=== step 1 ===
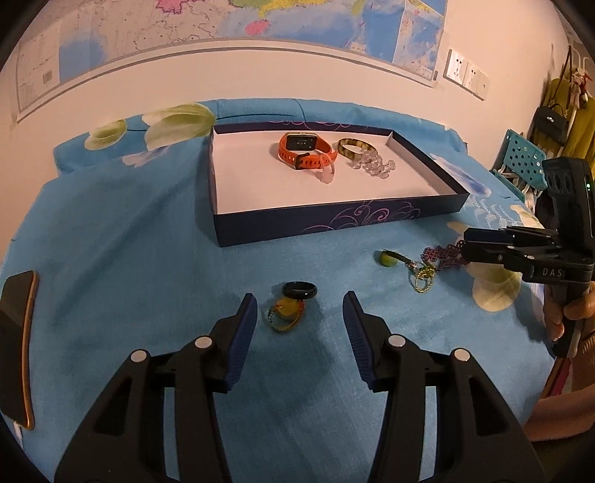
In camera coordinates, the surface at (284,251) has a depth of 172mm.
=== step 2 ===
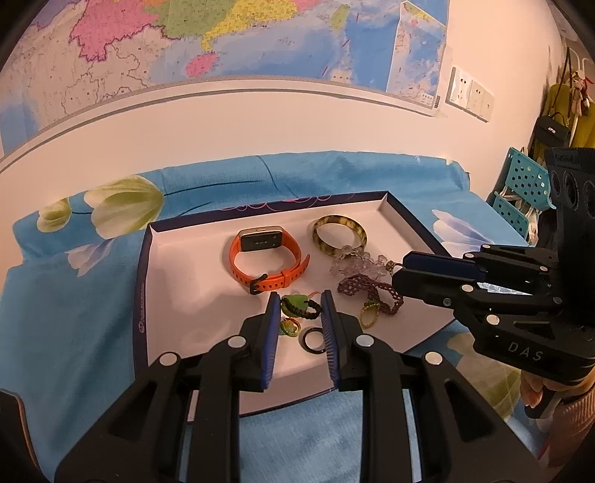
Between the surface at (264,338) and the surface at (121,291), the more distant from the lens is the surface at (121,291).
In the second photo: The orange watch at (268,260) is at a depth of 220mm.
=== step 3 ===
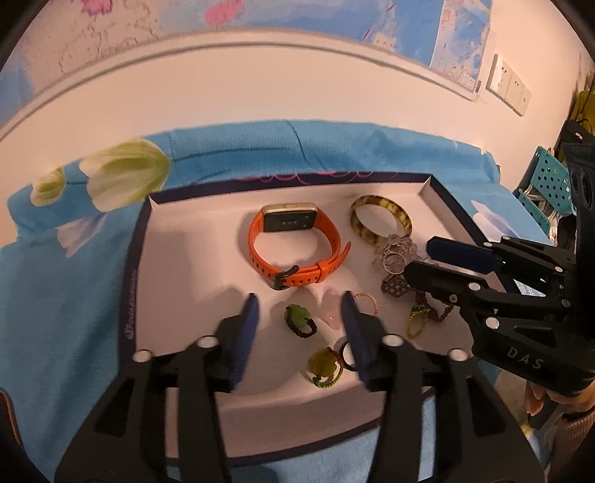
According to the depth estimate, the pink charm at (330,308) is 145mm from the camera.
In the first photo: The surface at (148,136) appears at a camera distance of 283mm.
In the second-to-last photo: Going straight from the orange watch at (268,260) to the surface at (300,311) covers 107mm.
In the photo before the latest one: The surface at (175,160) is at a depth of 257mm.
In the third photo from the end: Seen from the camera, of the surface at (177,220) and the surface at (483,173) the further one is the surface at (483,173).
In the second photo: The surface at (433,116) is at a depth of 360mm.
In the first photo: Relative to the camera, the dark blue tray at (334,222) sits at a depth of 187mm.
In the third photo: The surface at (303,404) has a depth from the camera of 105mm.
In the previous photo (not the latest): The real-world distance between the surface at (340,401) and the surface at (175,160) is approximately 318mm.
